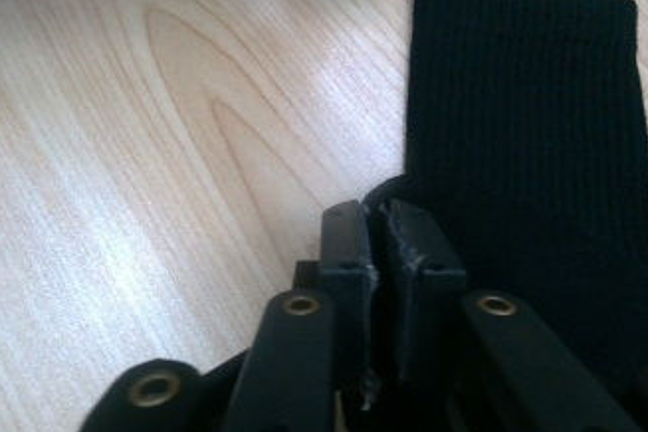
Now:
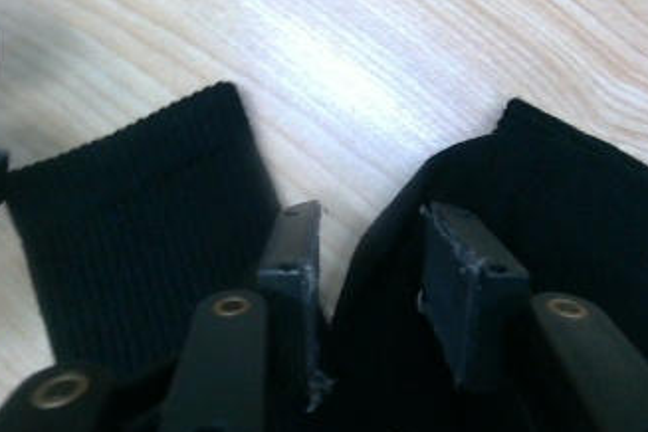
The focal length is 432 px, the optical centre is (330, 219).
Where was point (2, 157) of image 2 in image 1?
moved
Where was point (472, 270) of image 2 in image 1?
on the gripper
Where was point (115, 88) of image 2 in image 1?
out of view
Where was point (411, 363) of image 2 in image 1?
out of view
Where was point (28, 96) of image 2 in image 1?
out of view
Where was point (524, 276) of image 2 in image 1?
on the gripper
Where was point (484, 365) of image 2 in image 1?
on the gripper
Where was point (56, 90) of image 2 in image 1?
out of view
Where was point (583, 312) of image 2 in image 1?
on the gripper
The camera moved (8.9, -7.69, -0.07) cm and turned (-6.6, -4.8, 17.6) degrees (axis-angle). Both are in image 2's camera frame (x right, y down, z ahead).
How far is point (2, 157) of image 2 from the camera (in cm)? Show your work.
Same point in image 1: it moved, so can't triangulate
Estimated depth ≈ 9.5 cm
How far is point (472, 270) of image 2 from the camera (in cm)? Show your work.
Same point in image 1: it moves with the camera, so can't triangulate
Estimated depth ≈ 7.2 cm
